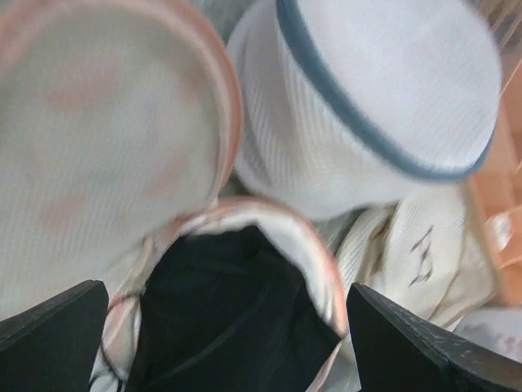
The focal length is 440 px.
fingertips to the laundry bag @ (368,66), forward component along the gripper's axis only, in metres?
0.139 metres
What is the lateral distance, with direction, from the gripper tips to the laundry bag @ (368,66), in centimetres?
Right by 7.2 centimetres
